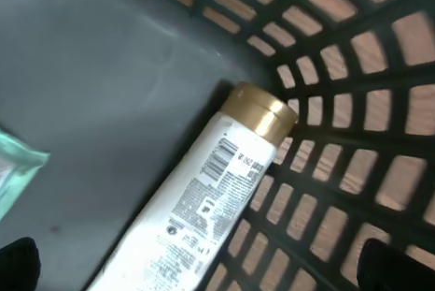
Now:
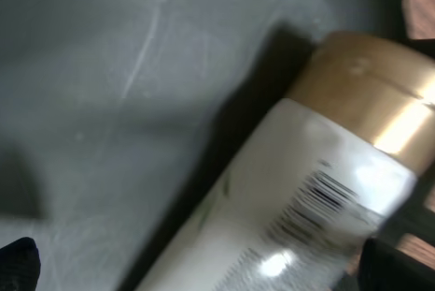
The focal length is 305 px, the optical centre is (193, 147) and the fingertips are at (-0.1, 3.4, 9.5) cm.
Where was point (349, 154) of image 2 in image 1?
[238, 132]
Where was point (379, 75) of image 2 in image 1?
[252, 99]
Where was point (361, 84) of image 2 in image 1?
[244, 103]
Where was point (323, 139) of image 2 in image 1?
[226, 124]
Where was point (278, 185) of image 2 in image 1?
[208, 146]
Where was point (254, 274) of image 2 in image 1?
[196, 193]
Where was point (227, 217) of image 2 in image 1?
[186, 164]
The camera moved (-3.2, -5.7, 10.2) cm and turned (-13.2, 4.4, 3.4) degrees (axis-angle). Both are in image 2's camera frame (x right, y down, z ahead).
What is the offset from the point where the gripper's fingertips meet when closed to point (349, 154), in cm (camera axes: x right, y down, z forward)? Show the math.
In image 1: (238, 132)
Lens distortion: small
Corrected for the turn = (238, 132) rotated by (13.2, -4.4, -3.4) degrees = (212, 58)
Parallax in x = 212 - 349 = -137 px
Pixels from centre = 212 - 193 = 19 px
Depth = (focal length * move right - pixels from centre * move ahead) / parallax = (305 * (-3.2) - 19 * 10.2) / (-137) = (-976 - 193.8) / (-137) = -1169.8 / (-137) = 8.5 cm
Right of the camera = (x - centre x) * depth / focal length = (349 - 193) * 8.5 / 305 = 4.3 cm
Down from the camera = (y - centre y) * depth / focal length = (154 - 147) * 8.5 / 305 = 0.2 cm
From the fingertips = (right, down, depth) - fingertips = (4.3, 0.2, 8.5) - (-0.1, 3.4, 9.5) = (4.4, -3.2, -1.0) cm
Between the fingers? no
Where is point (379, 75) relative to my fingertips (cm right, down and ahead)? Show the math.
In image 1: (252, 99)
Lens distortion: small
Corrected for the turn = (252, 99) rotated by (13.2, -4.4, -3.4) degrees = (226, 21)
Parallax in x = 226 - 379 = -153 px
Pixels from centre = 226 - 193 = 33 px
Depth = (focal length * move right - pixels from centre * move ahead) / parallax = (305 * (-3.2) - 33 * 10.2) / (-153) = (-976 - 336.6) / (-153) = -1312.6 / (-153) = 8.6 cm
Right of the camera = (x - centre x) * depth / focal length = (379 - 193) * 8.6 / 305 = 5.2 cm
Down from the camera = (y - centre y) * depth / focal length = (75 - 147) * 8.6 / 305 = -2.0 cm
From the fingertips = (right, down, depth) - fingertips = (5.2, -2.0, 8.6) - (-0.1, 3.4, 9.5) = (5.3, -5.4, -0.9) cm
Between the fingers? no
